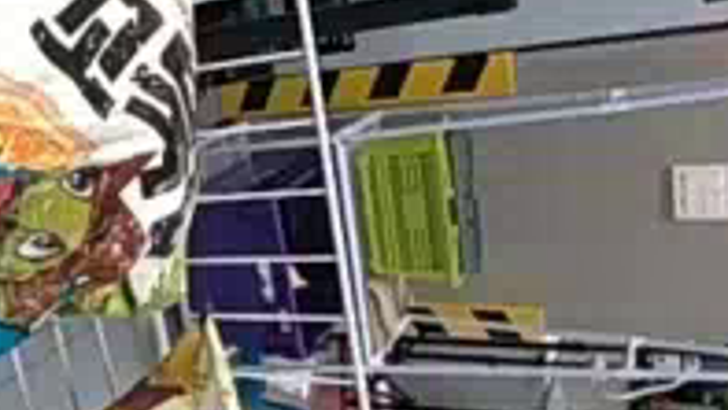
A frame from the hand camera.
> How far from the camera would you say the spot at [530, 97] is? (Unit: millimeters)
approx. 1875 mm
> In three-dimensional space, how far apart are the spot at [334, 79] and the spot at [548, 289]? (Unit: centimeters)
approx. 73.3 cm
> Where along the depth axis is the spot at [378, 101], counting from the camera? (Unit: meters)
approx. 2.008 m
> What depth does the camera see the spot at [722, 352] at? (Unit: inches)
approx. 72.7 in
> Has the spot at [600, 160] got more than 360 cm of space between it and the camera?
no
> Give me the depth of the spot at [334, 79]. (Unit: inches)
approx. 80.8 in
